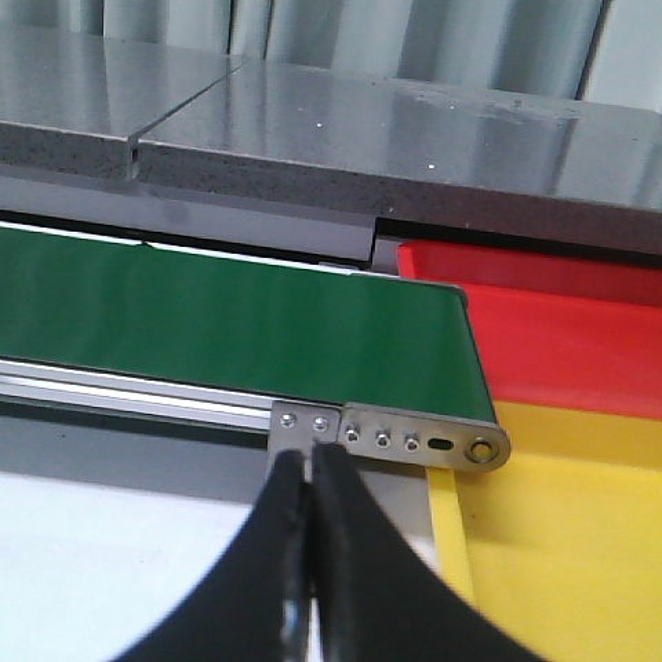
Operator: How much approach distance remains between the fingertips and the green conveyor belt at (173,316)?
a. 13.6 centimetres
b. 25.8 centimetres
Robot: b
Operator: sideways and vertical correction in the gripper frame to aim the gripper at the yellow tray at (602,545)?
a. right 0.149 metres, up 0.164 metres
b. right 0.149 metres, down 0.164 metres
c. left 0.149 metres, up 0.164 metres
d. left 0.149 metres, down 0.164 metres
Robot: b
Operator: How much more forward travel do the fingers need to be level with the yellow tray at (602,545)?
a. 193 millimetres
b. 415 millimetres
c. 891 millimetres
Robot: a
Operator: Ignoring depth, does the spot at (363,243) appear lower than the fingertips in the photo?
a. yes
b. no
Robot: b
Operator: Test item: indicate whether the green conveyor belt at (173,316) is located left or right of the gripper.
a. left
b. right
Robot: a
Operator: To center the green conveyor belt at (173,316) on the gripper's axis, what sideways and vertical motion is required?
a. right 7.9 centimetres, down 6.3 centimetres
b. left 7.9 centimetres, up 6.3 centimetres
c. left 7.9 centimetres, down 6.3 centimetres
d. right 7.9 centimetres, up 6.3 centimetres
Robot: c
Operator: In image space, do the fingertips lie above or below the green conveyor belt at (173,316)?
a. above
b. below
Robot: b
